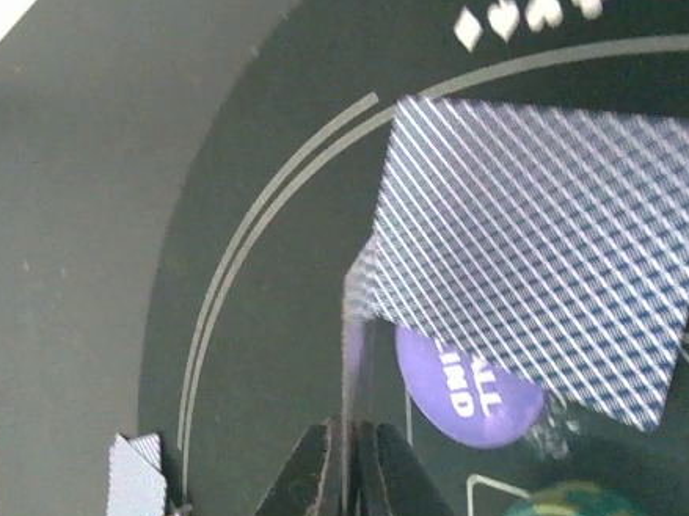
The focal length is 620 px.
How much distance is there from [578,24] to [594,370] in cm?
7.6

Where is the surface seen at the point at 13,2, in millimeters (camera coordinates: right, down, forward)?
(-228, -176, 410)

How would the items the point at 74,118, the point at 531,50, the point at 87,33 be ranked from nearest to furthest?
the point at 531,50 → the point at 87,33 → the point at 74,118

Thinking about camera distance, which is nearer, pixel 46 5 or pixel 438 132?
pixel 438 132

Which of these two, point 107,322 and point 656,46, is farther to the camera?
point 107,322

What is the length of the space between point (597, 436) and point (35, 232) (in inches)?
16.46

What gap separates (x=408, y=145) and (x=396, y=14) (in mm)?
38

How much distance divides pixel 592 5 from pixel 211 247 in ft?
0.573

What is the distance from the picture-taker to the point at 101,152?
0.339 meters

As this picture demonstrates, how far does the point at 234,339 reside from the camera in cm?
25.1

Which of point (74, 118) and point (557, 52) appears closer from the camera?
point (557, 52)

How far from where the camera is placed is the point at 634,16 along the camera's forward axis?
0.125 m

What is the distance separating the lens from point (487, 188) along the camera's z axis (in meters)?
0.153

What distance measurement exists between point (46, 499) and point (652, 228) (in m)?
0.504

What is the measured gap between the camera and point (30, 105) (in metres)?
0.428

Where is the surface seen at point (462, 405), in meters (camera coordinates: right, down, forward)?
(0.031, 0.039, 0.163)

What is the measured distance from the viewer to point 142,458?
12.74 inches

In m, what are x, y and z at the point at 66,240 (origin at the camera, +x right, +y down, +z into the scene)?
(-0.180, -0.011, 0.394)

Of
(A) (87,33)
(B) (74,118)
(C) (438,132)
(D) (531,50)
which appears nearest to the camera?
(D) (531,50)

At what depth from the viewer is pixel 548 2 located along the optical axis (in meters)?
0.139

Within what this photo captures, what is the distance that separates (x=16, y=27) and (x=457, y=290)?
42.8 cm

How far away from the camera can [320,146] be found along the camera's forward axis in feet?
0.660

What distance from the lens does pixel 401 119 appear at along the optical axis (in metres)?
0.173
